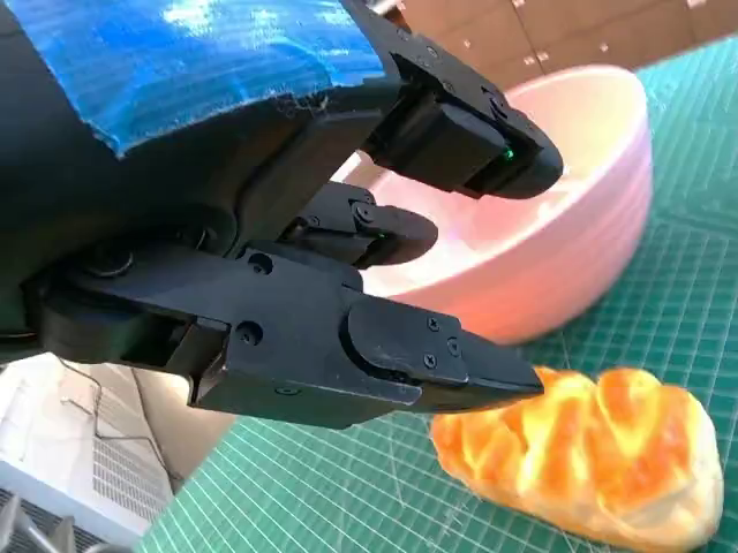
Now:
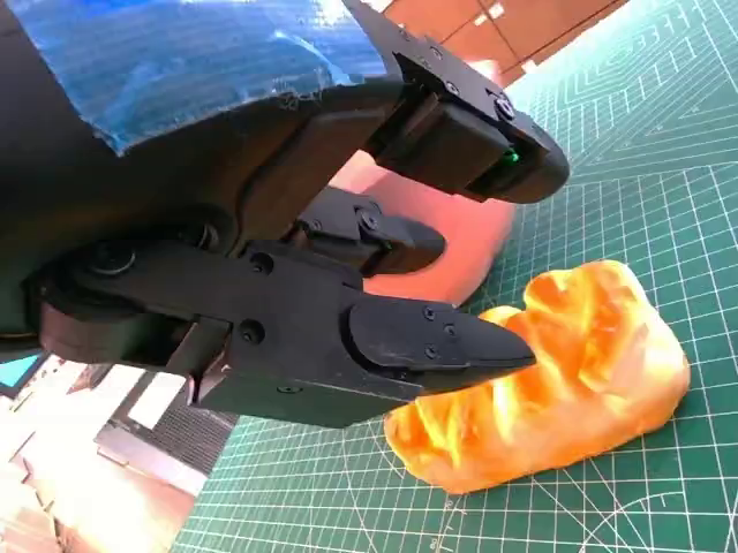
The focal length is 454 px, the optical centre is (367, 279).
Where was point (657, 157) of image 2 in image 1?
out of view
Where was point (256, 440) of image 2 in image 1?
hidden
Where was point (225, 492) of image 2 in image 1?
hidden
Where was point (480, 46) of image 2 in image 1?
out of view
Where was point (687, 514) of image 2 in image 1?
out of view
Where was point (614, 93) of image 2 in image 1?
out of view
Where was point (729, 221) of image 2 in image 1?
out of view
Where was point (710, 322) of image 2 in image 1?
out of view
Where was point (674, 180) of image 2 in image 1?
out of view
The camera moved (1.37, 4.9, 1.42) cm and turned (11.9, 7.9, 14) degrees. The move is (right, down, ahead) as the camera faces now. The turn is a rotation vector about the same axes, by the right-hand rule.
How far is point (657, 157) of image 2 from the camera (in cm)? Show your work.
Same point in image 1: out of view, so can't triangulate
Depth by eye ≈ 23.3 cm
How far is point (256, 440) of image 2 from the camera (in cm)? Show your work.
Same point in image 1: hidden, so can't triangulate
Depth by eye ≈ 34.5 cm
